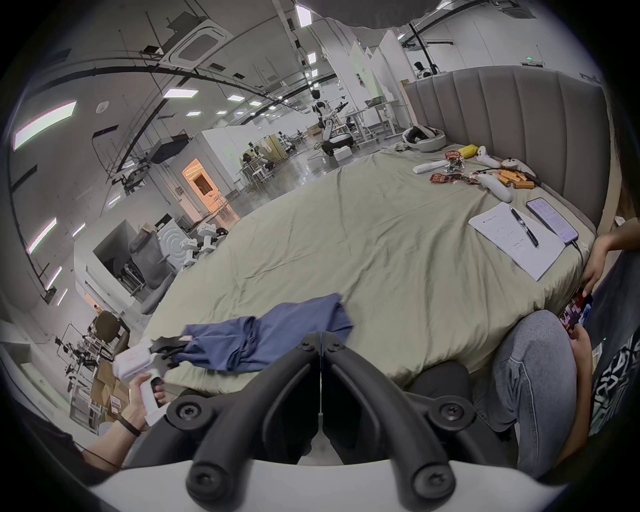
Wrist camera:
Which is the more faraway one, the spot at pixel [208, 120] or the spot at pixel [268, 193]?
spot at pixel [208, 120]
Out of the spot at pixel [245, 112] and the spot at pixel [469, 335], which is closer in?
spot at pixel [469, 335]
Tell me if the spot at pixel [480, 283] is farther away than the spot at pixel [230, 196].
No.
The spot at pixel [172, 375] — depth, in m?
0.40
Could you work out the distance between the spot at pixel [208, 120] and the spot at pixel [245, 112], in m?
1.55
